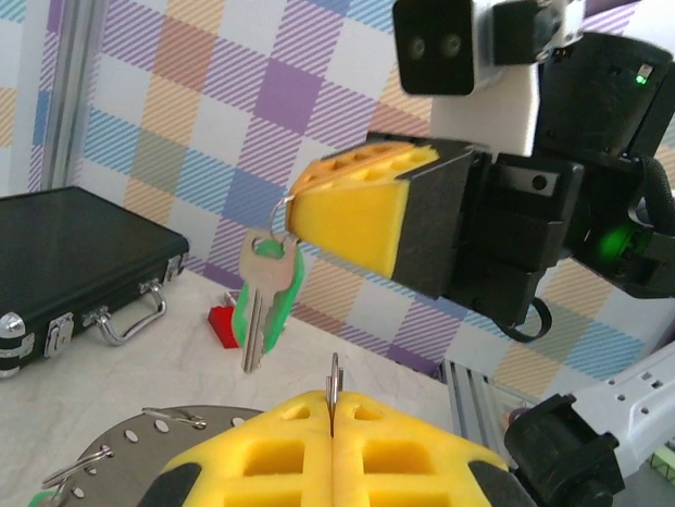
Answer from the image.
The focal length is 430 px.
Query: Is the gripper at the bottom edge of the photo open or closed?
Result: The gripper at the bottom edge is closed, with its two yellow fingers pressed together.
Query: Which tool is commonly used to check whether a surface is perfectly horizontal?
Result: A spirit level
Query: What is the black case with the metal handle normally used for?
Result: It is normally used for storing and carrying items securely.
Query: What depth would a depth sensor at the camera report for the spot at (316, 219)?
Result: approx. 14.2cm
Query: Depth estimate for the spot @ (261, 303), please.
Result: approx. 14.3cm
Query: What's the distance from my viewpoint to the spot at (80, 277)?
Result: approx. 42.9cm
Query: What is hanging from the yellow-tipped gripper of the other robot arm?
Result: A key and a green tag are hanging by a ring from that gripper.
